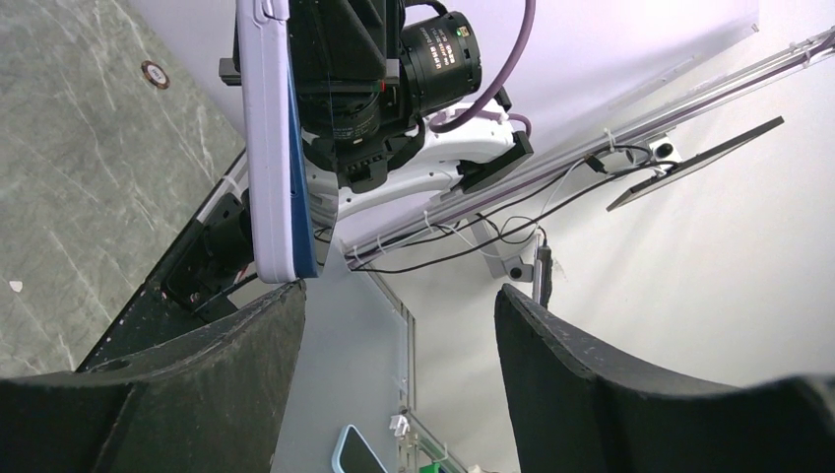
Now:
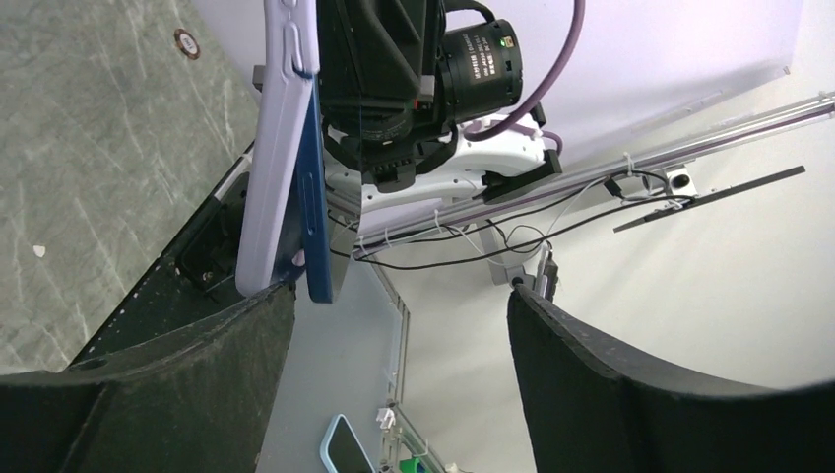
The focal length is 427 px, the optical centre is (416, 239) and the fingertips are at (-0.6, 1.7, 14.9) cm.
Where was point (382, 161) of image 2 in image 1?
[354, 160]
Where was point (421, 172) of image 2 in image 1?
[393, 168]
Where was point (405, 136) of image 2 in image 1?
[374, 133]
